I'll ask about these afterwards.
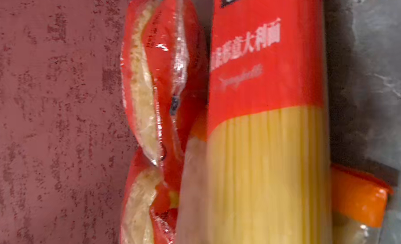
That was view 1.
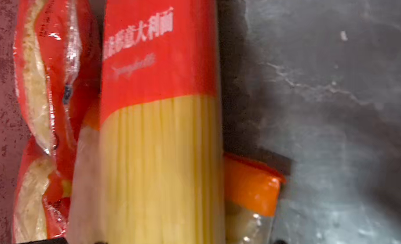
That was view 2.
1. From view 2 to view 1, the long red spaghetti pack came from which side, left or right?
left
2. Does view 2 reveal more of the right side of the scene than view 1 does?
yes
